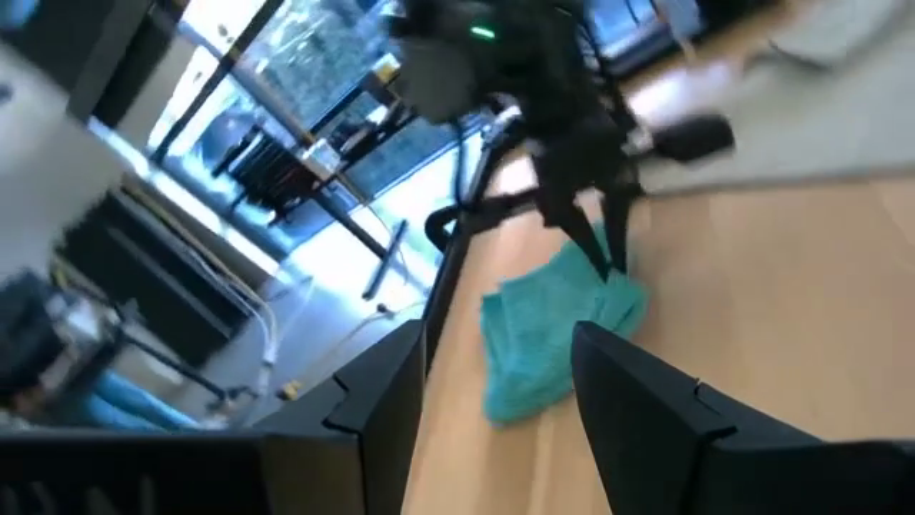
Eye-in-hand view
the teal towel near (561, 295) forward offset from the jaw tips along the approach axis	27 cm
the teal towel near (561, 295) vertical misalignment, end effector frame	down: 11 cm
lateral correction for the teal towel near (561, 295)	right: 8 cm
